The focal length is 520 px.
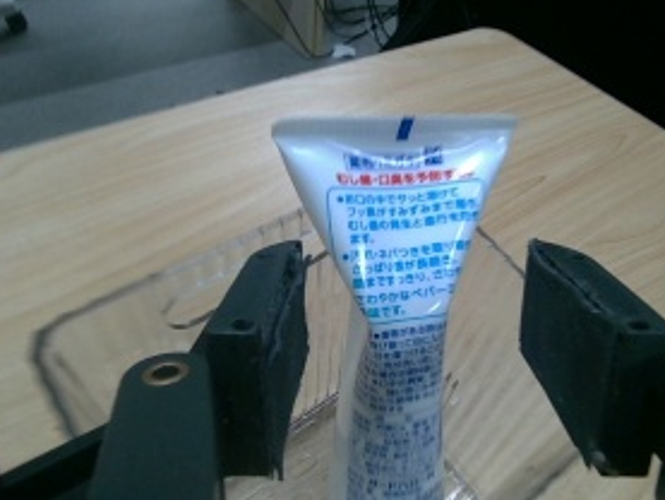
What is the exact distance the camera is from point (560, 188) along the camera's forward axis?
335 mm

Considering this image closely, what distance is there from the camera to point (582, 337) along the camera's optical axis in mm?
77

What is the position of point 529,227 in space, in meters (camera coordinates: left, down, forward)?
(-0.119, -0.014, 0.309)

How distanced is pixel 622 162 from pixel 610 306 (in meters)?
0.337

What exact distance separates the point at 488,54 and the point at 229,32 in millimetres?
1446

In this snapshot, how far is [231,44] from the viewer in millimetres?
1657

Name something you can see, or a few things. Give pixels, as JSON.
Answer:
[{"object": "clear plastic tray", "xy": [109, 325]}]

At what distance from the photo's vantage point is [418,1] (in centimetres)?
112.1

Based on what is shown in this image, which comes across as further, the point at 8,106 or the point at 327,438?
the point at 8,106

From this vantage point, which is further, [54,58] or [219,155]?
[54,58]

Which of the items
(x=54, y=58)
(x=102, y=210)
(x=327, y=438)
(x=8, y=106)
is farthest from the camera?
(x=54, y=58)

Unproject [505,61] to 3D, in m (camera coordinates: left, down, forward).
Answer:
(-0.150, -0.163, 0.444)

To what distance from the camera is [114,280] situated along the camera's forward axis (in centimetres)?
26.5

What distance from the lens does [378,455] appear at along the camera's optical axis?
0.395 feet

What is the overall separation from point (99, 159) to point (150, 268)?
9.6cm

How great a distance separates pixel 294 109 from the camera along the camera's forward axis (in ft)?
1.221

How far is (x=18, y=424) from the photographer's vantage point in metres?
0.215

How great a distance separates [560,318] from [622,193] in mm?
299
